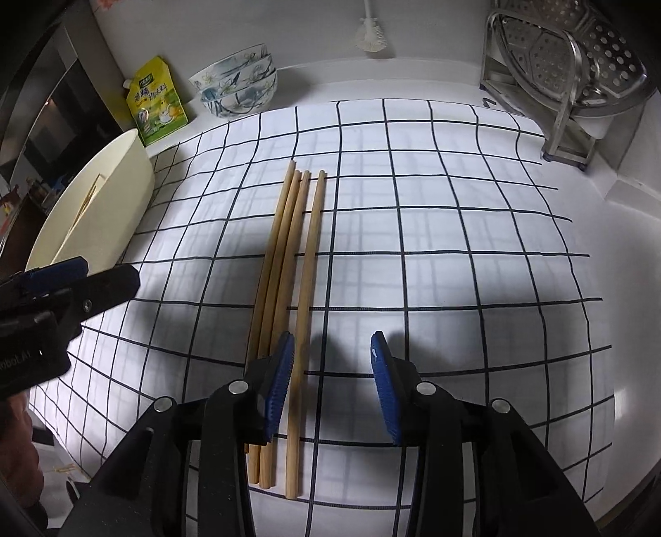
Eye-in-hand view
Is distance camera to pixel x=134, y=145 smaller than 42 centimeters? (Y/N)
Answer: Y.
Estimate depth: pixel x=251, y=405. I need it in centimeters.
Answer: 7 centimeters.
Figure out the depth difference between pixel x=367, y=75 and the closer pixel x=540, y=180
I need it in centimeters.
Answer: 14 centimeters.
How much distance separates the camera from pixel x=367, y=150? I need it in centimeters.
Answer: 22 centimeters.
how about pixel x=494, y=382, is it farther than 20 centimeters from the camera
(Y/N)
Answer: N.
